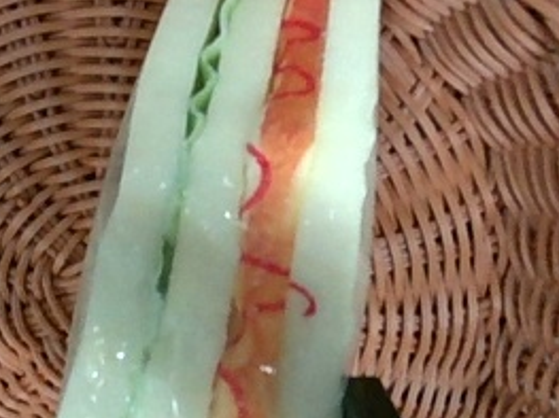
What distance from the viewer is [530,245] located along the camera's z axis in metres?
0.228

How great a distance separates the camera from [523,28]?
0.595 feet

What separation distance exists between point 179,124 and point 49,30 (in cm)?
6.8

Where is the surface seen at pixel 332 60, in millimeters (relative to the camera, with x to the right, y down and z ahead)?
(11, -33, 180)

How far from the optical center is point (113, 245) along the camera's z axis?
159 millimetres

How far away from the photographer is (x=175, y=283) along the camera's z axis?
0.156 meters

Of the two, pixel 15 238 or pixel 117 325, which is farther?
pixel 15 238

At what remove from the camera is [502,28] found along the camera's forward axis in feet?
0.606

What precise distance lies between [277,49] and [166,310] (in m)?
0.064

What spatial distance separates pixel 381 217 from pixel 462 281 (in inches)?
1.22

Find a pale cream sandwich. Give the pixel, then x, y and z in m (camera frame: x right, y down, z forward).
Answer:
[226,306], at (-0.010, 0.018, 0.155)

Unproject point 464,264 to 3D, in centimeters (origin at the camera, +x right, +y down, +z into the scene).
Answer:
(5.0, 1.5, 23.5)

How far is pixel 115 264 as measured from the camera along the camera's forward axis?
157mm

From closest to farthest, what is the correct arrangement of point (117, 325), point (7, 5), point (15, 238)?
point (117, 325) < point (7, 5) < point (15, 238)

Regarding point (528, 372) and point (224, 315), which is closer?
point (224, 315)

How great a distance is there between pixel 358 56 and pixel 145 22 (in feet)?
0.210

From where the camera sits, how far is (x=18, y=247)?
0.237m

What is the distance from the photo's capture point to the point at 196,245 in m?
0.160
